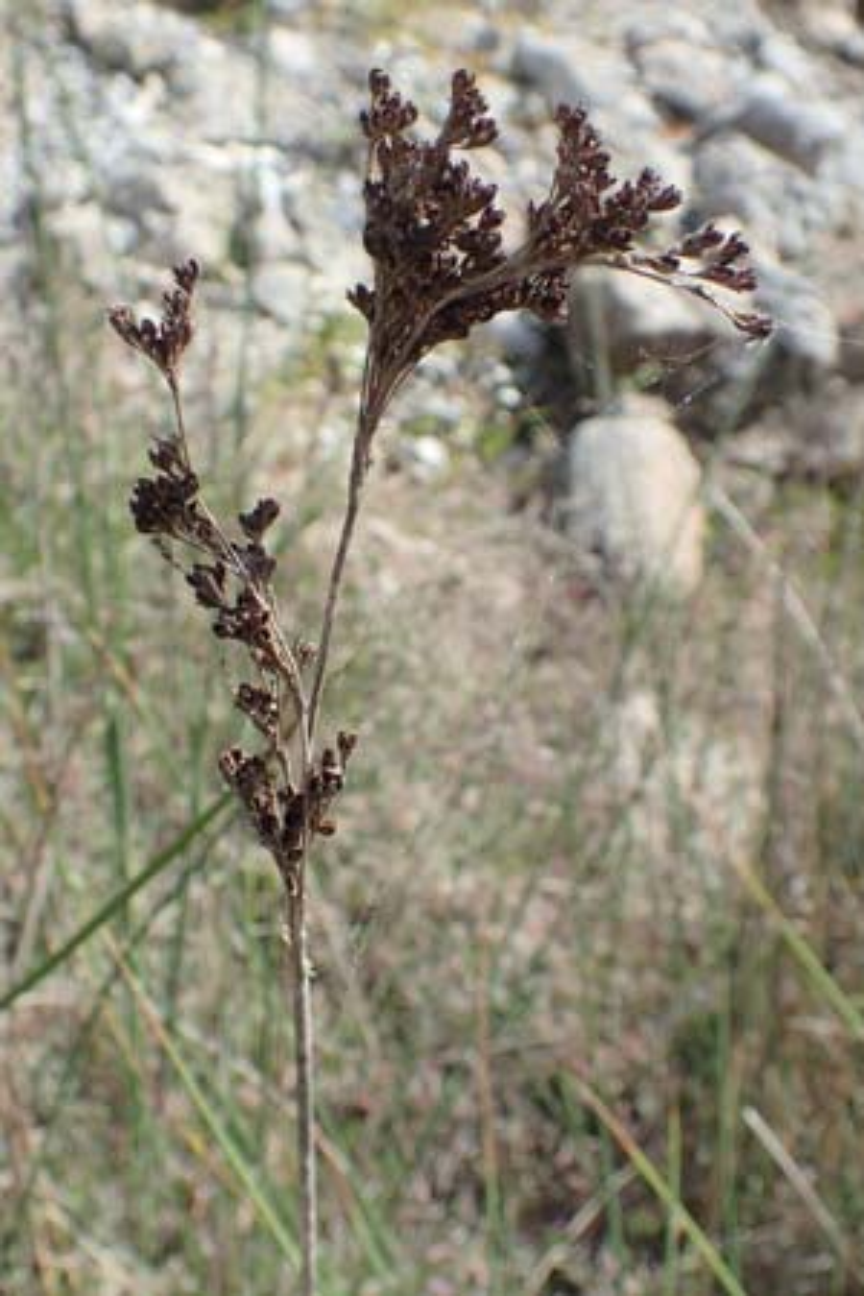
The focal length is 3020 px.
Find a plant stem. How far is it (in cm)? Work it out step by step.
Pixel: (341, 563)
Edges: (309, 732), (367, 416)
Span in pixels = sqrt((367 - 309)^2 + (732 - 416)^2) = 321 px
Physical span ≈ 3.8 cm
Depth = focal length * physical span / span in pixels = 3020 * 3.8 / 321 = 35.8 cm
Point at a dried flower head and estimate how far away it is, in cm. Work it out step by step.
Pixel: (470, 220)
Edges: (367, 226), (744, 243)
Span in pixels = sqrt((744 - 367)^2 + (243 - 226)^2) = 377 px
Physical span ≈ 4.5 cm
Depth = focal length * physical span / span in pixels = 3020 * 4.5 / 377 = 36.0 cm
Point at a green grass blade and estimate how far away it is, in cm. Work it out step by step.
Pixel: (211, 1116)
Edges: (110, 943), (298, 1265)
Span in pixels = sqrt((298 - 110)^2 + (1265 - 943)^2) = 373 px
Physical span ≈ 7.0 cm
Depth = focal length * physical span / span in pixels = 3020 * 7.0 / 373 = 56.7 cm
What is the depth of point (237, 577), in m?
0.371
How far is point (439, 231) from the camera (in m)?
0.352
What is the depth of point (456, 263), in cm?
35.8
